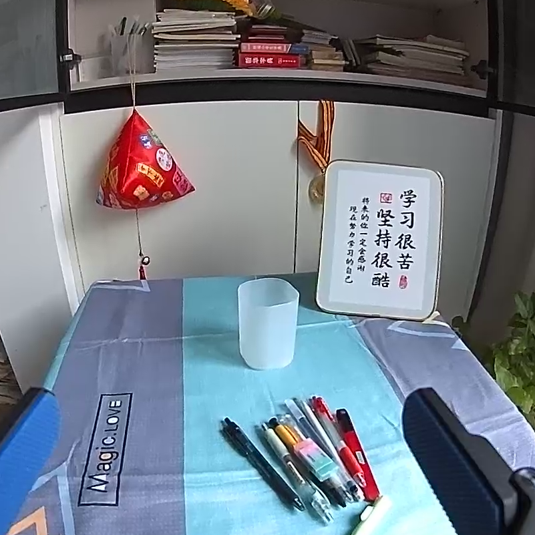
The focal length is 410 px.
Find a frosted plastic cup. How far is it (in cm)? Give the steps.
Position in the image: (280, 318)
Edge pixels: (268, 278), (268, 369)
Size in the image = 369 - 278 = 91 px
Real size ≈ 11.6 cm
Distance from the camera = focal length · real size / size in the image = 410 · 11.6 / 91 = 52.3 cm
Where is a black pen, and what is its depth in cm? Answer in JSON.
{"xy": [232, 430], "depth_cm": 41.1}
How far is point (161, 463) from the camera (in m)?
0.373
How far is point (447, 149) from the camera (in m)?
0.870
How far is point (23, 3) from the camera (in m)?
0.650
